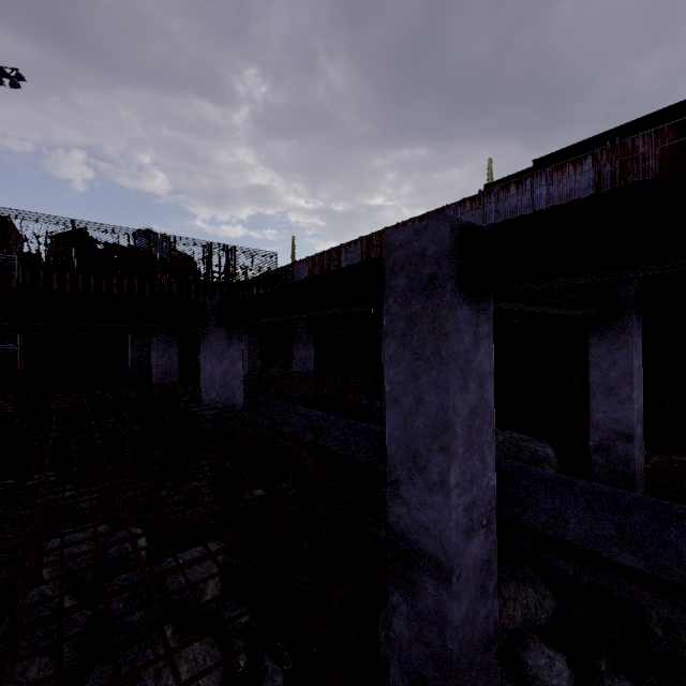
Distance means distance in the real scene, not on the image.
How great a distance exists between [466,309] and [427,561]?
1860mm

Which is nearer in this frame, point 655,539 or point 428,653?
point 428,653

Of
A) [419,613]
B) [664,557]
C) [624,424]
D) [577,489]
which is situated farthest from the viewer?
[624,424]

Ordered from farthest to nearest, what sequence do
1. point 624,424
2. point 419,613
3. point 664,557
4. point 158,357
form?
point 158,357 → point 624,424 → point 664,557 → point 419,613

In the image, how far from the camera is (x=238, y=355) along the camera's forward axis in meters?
6.56

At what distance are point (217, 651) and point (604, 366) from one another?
6924 mm

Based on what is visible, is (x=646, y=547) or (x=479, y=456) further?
(x=646, y=547)

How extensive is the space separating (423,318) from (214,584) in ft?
15.5

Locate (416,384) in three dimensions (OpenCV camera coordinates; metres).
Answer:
(0.55, 0.31, 2.56)

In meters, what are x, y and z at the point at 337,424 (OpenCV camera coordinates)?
(-0.12, 1.62, 6.80)

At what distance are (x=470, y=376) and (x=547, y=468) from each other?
6.20m

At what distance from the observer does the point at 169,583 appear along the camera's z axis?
4273 millimetres

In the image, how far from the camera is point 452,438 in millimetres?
2357

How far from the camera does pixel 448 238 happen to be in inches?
92.4

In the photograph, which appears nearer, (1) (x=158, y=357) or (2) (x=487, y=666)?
(2) (x=487, y=666)

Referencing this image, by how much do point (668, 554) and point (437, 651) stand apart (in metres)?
2.22

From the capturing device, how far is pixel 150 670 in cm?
331

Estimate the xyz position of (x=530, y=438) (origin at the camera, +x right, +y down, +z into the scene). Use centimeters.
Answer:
(425, 218, 780)

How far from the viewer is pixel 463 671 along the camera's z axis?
2.42 meters

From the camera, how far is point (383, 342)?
9.79m

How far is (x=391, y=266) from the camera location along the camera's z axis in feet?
8.96

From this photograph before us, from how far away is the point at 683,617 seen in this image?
3354mm

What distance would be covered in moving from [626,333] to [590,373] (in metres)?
0.84
